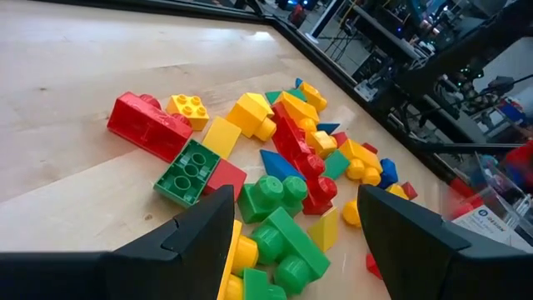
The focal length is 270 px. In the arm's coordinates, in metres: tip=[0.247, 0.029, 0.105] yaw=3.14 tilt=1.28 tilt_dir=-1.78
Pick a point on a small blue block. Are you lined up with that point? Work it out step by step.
Small blue block: pixel (280, 169)
Where the gripper would land, going straight down: below the picture
Gap right in the picture ≈ 0.071 m
Gap up in the picture ≈ 0.146 m
Picture right, in the arm's axes = (cos(yaw), sin(yaw)) = (cos(3.14), sin(3.14)) = (-1.000, 0.002)
Picture up, in the arm's axes = (-sin(yaw), cos(yaw)) = (-0.002, -1.000)
Move = gap right × picture right + gap up × picture up = 0.071 × (-1.000, 0.002) + 0.146 × (-0.002, -1.000) = (-0.071, -0.146) m
Target = tip + move = (0.247, 0.029) + (-0.071, -0.146) = (0.176, -0.117) m
Distance to move = √((-0.071)² + (-0.146)²) = 0.162 m
Lined up (within 0.02 m)? 0.162 ≥ 0.02, so no
